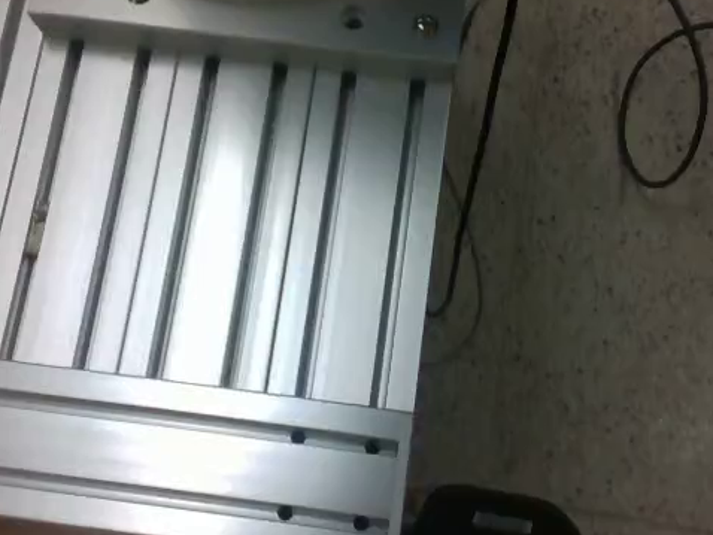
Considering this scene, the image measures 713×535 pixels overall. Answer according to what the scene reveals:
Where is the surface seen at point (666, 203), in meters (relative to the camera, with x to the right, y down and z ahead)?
(0.399, -0.083, 1.184)

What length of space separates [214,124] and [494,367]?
798 mm

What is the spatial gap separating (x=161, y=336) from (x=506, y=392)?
804mm

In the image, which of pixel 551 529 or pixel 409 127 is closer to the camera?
pixel 409 127

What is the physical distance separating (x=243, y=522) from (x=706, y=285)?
3.084 feet

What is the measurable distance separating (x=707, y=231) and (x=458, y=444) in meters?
0.42

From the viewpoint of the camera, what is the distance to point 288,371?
36.7 cm

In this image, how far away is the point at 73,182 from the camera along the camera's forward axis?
385 mm

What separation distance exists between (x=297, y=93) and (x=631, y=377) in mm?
844

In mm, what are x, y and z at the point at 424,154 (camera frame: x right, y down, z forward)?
(29, -48, 382)

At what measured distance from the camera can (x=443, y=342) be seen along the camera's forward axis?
45.01 inches

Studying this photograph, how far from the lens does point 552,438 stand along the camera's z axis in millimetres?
1109

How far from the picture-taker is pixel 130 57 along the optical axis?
396mm

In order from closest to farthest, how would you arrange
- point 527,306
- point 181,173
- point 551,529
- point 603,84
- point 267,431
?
1. point 267,431
2. point 181,173
3. point 551,529
4. point 527,306
5. point 603,84

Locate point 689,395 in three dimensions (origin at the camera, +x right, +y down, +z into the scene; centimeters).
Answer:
(40.5, 15.6, 111.9)

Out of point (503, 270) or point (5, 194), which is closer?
point (5, 194)

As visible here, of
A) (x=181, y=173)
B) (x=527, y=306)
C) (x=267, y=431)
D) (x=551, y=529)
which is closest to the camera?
(x=267, y=431)

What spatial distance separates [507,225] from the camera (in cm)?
118.2

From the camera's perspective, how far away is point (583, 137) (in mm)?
1211

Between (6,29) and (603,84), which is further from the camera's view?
(603,84)

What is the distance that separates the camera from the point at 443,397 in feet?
3.69

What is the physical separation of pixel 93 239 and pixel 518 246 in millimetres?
856

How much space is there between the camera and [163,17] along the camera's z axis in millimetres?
376
